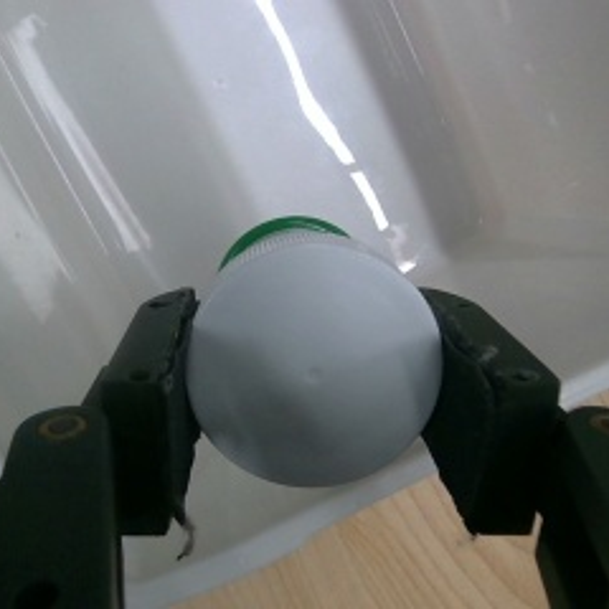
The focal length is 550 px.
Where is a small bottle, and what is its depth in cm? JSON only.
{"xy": [315, 336], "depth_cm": 8.4}
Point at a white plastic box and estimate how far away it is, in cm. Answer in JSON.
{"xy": [34, 150], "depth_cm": 22.0}
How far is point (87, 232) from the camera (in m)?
0.226
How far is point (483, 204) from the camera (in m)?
0.226
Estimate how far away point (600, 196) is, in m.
0.174
